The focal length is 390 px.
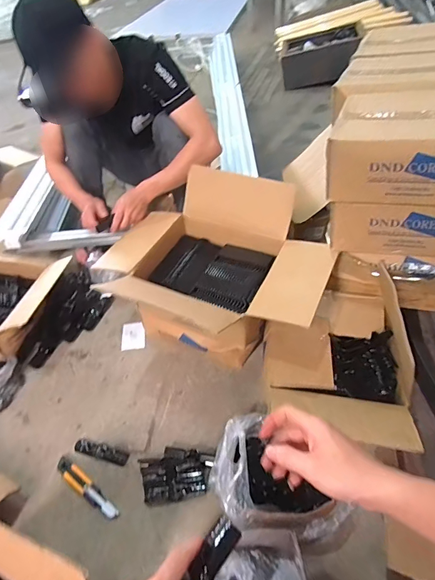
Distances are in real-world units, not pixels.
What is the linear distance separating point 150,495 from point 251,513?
0.237m

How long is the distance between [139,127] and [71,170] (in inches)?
9.99

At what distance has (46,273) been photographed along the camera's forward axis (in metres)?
1.121

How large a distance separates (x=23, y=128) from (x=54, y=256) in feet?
4.397

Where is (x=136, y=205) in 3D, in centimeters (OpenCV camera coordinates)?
(-23.1, -24.1, 110.1)

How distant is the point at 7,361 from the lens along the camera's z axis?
1.047 meters

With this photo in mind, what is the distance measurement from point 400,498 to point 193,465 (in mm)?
538

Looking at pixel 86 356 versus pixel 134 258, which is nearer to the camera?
pixel 134 258

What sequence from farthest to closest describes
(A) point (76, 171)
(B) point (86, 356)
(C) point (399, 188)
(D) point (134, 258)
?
(A) point (76, 171) → (B) point (86, 356) → (D) point (134, 258) → (C) point (399, 188)

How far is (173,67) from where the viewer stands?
1047mm

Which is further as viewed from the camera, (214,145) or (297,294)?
(214,145)

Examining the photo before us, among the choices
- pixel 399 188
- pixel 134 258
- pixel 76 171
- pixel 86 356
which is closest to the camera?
pixel 399 188

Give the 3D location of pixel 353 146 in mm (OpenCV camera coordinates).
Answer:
(251, -266, 727)

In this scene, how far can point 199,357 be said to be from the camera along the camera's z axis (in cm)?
107.5

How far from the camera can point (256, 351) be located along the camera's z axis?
1060mm

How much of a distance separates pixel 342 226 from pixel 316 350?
0.284 metres

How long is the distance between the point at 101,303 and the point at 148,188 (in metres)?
0.384

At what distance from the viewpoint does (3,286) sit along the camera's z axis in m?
1.194

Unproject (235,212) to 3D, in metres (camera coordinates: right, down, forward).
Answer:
(0.046, -0.207, 1.037)

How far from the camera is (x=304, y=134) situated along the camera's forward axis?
2.056 metres

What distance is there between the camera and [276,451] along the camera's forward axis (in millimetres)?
464

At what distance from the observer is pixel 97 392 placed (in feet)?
3.331
